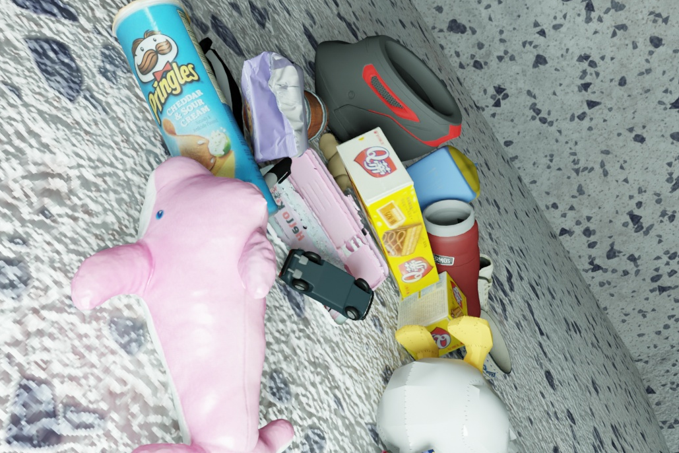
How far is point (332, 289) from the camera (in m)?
0.645
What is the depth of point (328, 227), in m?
0.714
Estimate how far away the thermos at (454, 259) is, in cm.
94.0
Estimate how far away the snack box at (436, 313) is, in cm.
86.2
